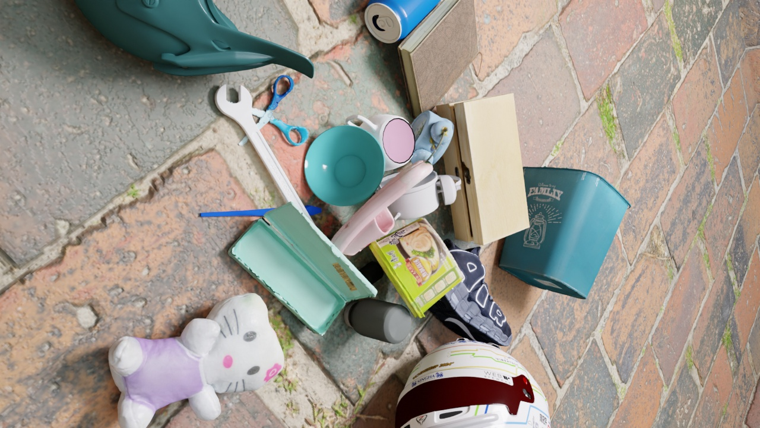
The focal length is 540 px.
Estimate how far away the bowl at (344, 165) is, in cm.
82.4
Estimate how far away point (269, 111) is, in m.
0.764
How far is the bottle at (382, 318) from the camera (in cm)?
84.3
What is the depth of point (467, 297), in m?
0.964
